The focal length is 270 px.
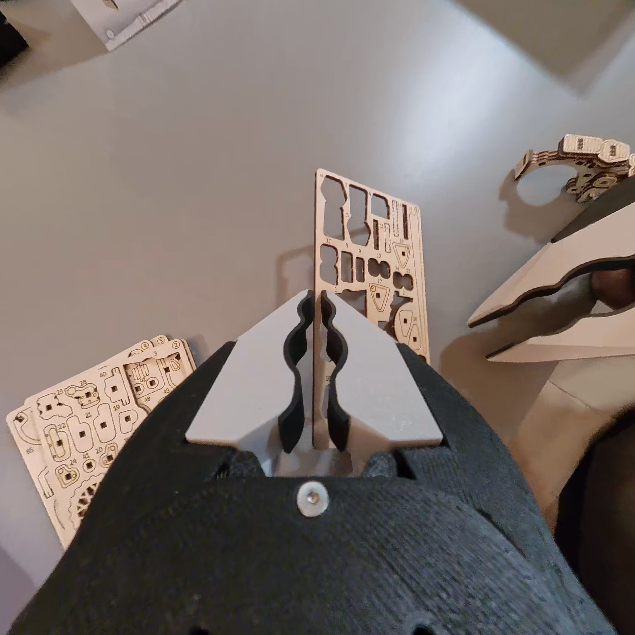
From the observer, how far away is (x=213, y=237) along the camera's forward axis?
0.195 metres

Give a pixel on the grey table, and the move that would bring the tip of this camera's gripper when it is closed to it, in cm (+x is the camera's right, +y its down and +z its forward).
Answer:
(172,172), offset (-11.0, -9.5, 4.9)

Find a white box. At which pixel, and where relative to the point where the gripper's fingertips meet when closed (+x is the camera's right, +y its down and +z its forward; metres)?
[120, 20], offset (-0.156, -0.221, 0.059)

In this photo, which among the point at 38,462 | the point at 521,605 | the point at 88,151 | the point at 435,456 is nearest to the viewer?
the point at 521,605

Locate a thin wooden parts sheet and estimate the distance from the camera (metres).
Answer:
[371,240], 0.181 metres

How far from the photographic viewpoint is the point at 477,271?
0.669ft

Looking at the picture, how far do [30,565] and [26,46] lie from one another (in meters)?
0.366

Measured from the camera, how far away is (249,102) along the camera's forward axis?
216 mm

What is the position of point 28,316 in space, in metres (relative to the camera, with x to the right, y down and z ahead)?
(-0.191, -0.001, 0.176)

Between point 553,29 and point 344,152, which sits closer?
point 344,152

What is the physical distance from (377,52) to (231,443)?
0.322 m

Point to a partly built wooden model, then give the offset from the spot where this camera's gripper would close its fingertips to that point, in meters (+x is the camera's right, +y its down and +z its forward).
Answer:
[584, 165], offset (0.196, -0.097, 0.043)

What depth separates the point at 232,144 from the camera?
8.23 inches

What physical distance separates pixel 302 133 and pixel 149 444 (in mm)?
237

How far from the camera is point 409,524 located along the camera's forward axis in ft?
0.154

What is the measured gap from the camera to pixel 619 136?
23.5 centimetres

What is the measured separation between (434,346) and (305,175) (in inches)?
6.41

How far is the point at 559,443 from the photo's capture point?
24.8cm

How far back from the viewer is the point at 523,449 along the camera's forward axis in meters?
0.250

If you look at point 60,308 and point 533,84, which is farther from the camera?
point 533,84

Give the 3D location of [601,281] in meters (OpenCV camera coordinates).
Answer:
(0.193, -0.024, 0.181)
